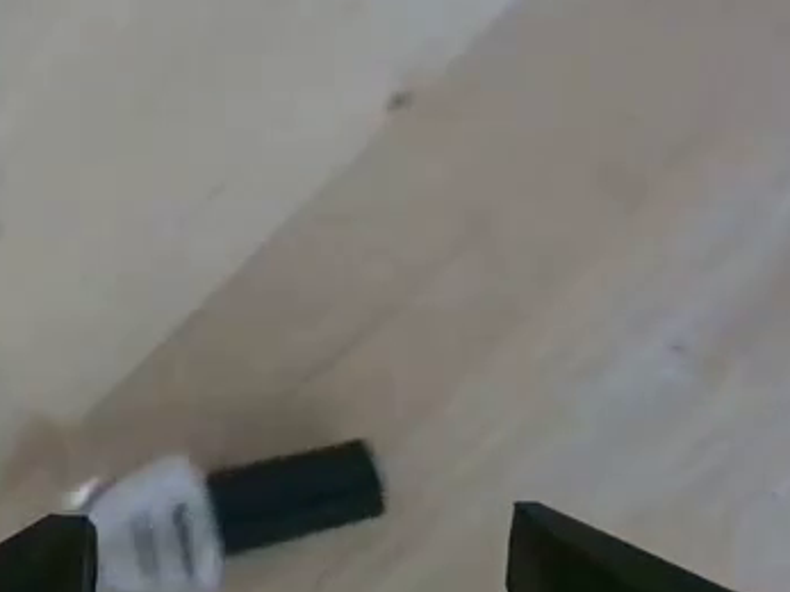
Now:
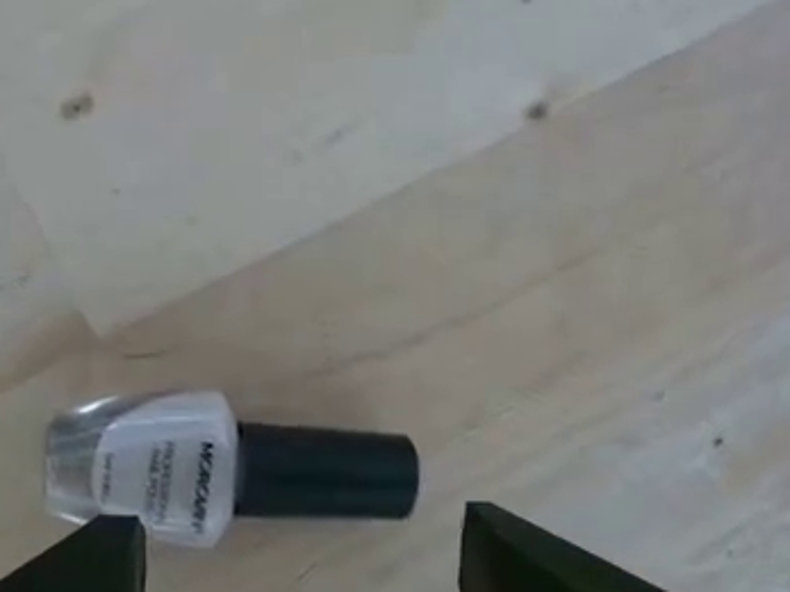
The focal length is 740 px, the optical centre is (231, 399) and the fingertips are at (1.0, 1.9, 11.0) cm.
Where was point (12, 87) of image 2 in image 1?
out of view
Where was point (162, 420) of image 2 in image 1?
[134, 495]
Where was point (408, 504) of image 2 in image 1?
[379, 501]
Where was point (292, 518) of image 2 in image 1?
[279, 544]
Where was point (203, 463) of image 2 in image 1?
[181, 522]
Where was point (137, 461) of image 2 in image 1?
[122, 538]
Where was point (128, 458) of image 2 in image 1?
[114, 538]
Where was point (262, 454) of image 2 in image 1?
[234, 497]
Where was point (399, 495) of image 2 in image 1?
[370, 495]
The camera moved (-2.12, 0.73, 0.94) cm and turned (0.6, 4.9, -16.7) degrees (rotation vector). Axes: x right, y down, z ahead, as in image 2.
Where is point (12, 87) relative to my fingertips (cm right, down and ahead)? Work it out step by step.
In image 1: out of view, so can't triangulate
Estimated depth: about 12.3 cm
Right of the camera = (x - centre x) * depth / focal length = (12 - 231) * 12.3 / 740 = -3.6 cm
Down from the camera = (y - centre y) * depth / focal length = (87 - 399) * 12.3 / 740 = -5.2 cm
Offset = (right, down, depth) - fingertips = (-3.6, -5.2, 12.3) - (1.0, 1.9, 11.0) = (-4.6, -7.1, 1.3) cm
Between the fingers? no
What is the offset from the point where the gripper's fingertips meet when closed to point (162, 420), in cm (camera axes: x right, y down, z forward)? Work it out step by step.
In image 1: (134, 495)
Lens distortion: small
With the camera's turn undone = (134, 495) rotated by (-0.6, -4.9, 16.7) degrees = (44, 463)
Parallax in x = 44 - 162 = -118 px
Pixels from centre = 44 - 231 = -187 px
Depth = (focal length * move right - pixels from centre * move ahead) / parallax = (740 * (-2.12) - (-187) * 0.94) / (-118) = (-1568.8 - (-175.78)) / (-118) = -1393.02 / (-118) = 11.8 cm
Right of the camera = (x - centre x) * depth / focal length = (162 - 231) * 11.8 / 740 = -1.1 cm
Down from the camera = (y - centre y) * depth / focal length = (420 - 399) * 11.8 / 740 = 0.3 cm
Offset = (right, down, depth) - fingertips = (-1.1, 0.3, 11.8) - (1.0, 1.9, 11.0) = (-2.1, -1.6, 0.8) cm
Between the fingers? maybe
